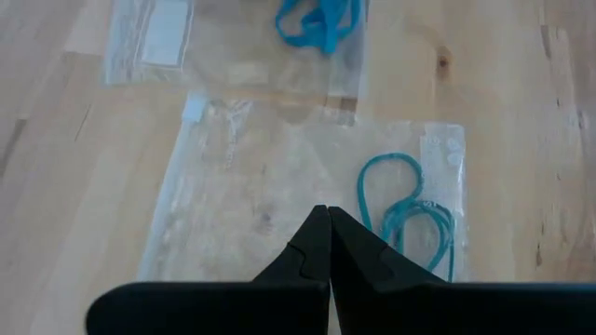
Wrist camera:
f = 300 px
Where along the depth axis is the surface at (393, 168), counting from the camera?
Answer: about 16.1 cm
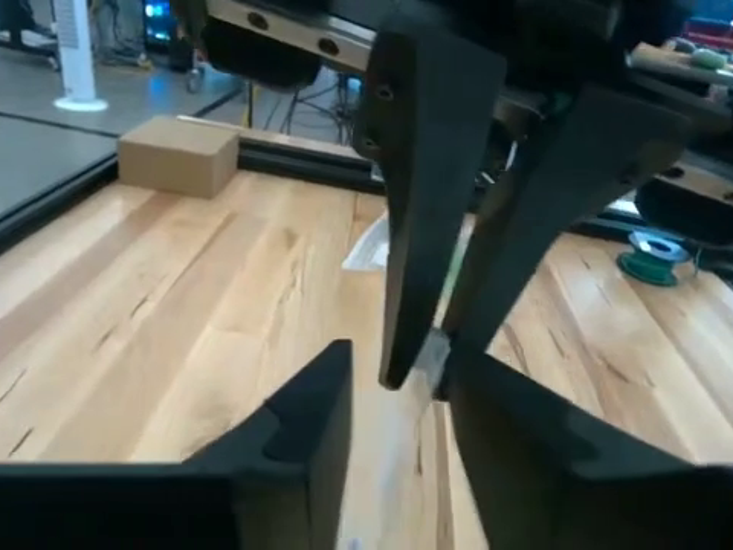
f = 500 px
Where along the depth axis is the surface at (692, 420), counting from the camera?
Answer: about 36.8 cm
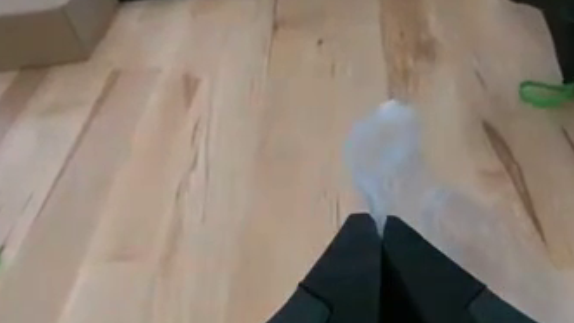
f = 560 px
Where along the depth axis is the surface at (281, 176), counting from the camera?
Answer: about 34.3 cm
